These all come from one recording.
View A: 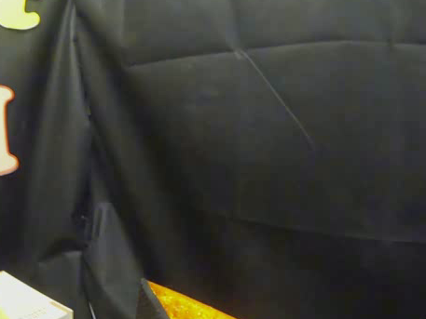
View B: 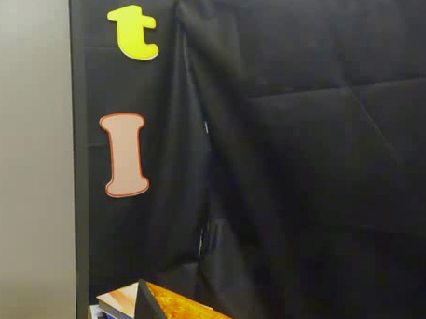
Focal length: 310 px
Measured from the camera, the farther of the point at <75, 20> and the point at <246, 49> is the point at <246, 49>.
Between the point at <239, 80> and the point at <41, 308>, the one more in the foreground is the point at <41, 308>.
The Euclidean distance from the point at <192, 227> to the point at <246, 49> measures 27.4 inches.
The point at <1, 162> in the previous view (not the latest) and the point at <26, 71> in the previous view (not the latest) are 13.2 inches apart.
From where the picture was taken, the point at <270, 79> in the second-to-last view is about 20.9 inches away.
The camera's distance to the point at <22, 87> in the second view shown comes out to 9.5 inches.
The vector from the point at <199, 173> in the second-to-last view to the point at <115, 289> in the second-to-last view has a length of 20.2 inches.
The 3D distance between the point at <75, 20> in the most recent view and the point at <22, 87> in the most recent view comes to 4.6 inches.
